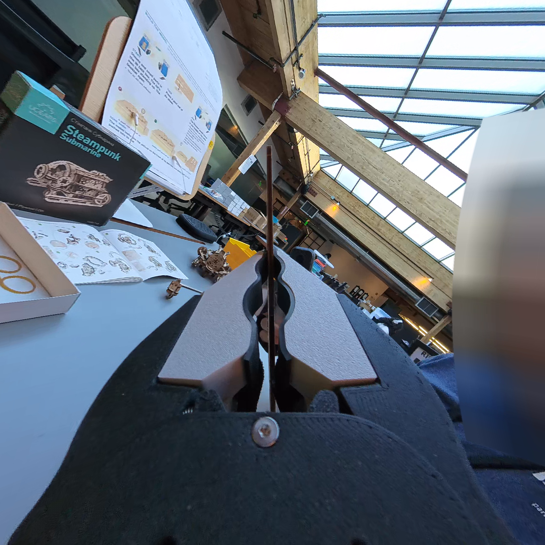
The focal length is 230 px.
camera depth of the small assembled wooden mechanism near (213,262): 650 millimeters
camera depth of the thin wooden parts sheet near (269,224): 139 millimeters
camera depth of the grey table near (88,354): 249 millimeters
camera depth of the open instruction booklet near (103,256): 383 millimeters
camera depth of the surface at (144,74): 439 millimeters
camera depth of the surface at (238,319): 84 millimeters
